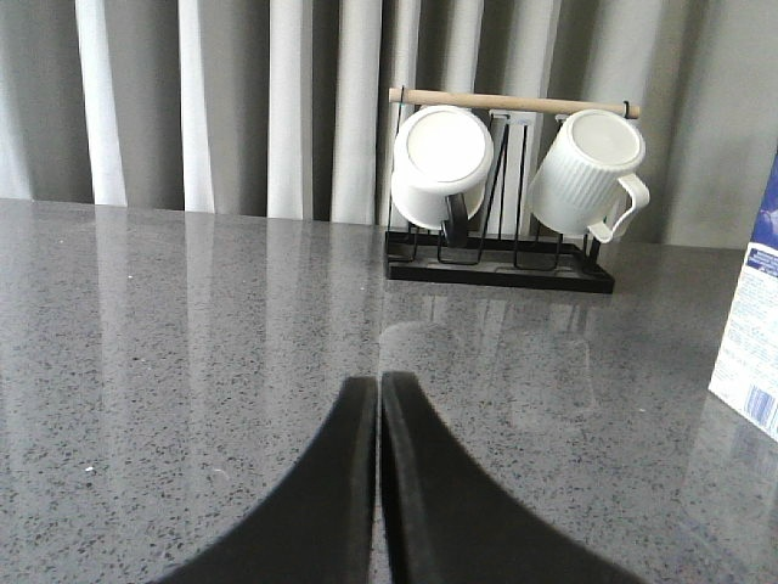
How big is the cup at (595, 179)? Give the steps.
True size ≈ 11.6 cm
Endpoints: (567, 234), (627, 121)
Size in the image = √((627 − 567)² + (234 − 121)²) = 128 px
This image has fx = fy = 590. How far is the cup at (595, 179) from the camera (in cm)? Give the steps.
Distance from the camera = focal length × true size / size in the image = 590 × 11.6 / 128 = 53.5 cm
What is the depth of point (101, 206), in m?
0.762
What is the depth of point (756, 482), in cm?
32.2
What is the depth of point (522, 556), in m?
0.062
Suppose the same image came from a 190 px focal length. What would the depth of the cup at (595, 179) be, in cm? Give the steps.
Distance from the camera = focal length × true size / size in the image = 190 × 11.6 / 128 = 17.2 cm
